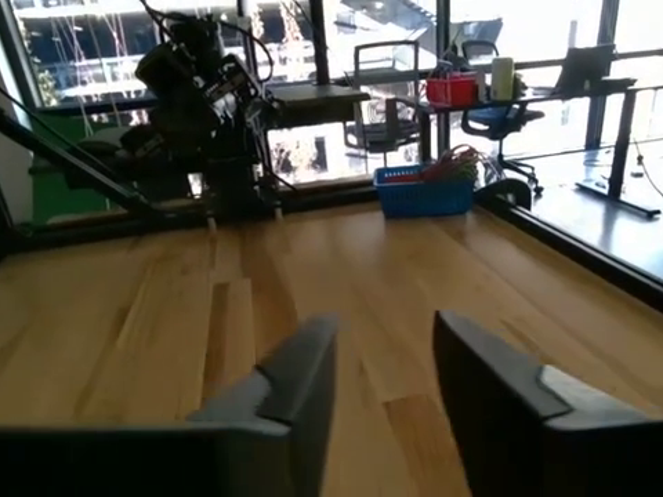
What's the distance to the spot at pixel column 521, row 101 from the camera position, in meters? Number only.
2.45
What's the distance to the spot at pixel column 659, row 164 from the camera position, in meters? Number only.
3.65
What's the distance to the spot at pixel column 500, row 361 from the camera position, in meters? Number only.
0.08
